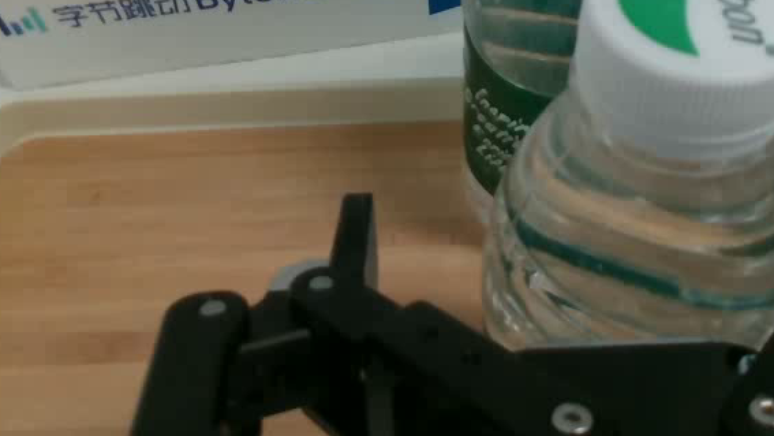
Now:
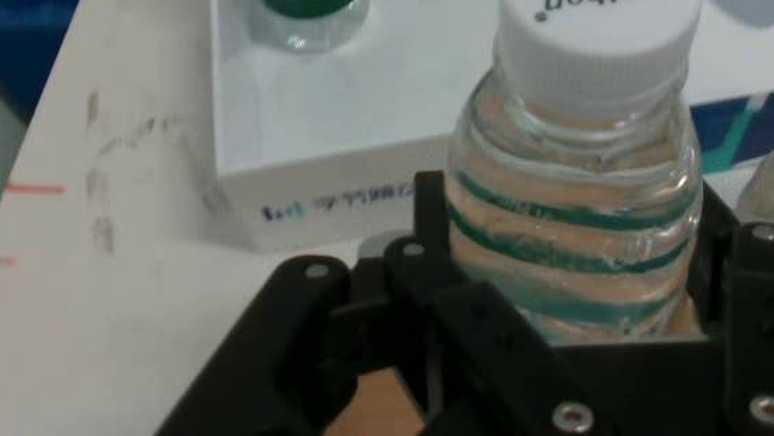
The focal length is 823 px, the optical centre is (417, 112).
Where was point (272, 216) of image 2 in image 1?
[8, 30]
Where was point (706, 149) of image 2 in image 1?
out of view
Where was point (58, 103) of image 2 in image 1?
out of view
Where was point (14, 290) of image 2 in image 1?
out of view
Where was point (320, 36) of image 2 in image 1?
out of view
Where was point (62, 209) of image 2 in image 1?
out of view
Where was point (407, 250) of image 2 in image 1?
on the gripper
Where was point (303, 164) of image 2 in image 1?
out of view
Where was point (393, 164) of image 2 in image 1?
out of view
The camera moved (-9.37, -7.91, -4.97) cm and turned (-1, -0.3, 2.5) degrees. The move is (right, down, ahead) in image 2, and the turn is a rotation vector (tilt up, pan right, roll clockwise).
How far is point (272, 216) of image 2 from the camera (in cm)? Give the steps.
In image 1: (8, 30)
Lens distortion: small
Corrected for the turn = (8, 30) rotated by (1, 0.3, -2.5) degrees = (9, 34)
Parallax in x = 9 - 272 = -263 px
Pixels from centre = 9 - 417 = -408 px
Depth = (focal length × move right - pixels from centre × move ahead) / parallax = (823 × (-9.37) - (-408) × (-4.97)) / (-263) = (-7711.51 - 2027.76) / (-263) = -9739.27 / (-263) = 37.0 cm
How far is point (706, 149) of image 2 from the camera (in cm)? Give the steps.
In image 1: out of view, so can't triangulate
Estimated depth ≈ 38.9 cm
